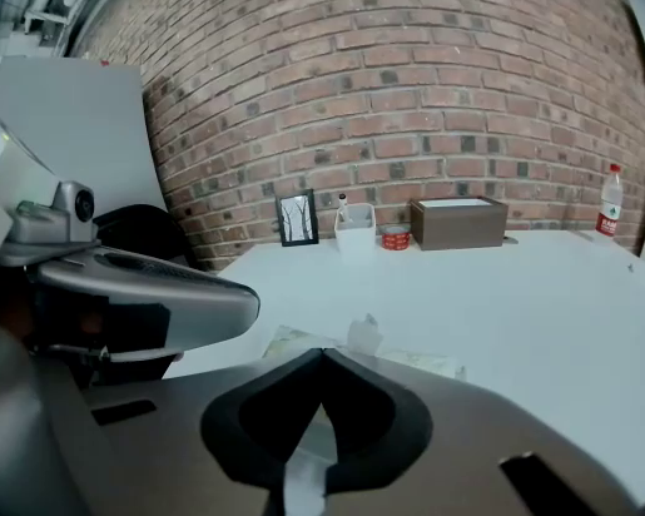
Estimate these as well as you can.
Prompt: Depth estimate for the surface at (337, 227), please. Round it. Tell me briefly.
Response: I'd say 44 centimeters.

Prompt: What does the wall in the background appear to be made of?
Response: It appears to be made of reddish-brown bricks.

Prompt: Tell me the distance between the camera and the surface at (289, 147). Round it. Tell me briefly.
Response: About 46 centimeters.

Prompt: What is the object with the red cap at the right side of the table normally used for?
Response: It is a bottle, normally used for holding a liquid such as a drink.

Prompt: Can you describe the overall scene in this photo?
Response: A white table stands against a brick wall, with several items lined up near the back, including a small framed picture, a white container, a red patterned round item, a brown box and a bottle with a red cap. Grey and black robot or gripper parts fill the foreground and the left side. Something flat and pale with a whitish piece on it lies on the table just beyond the gripper.

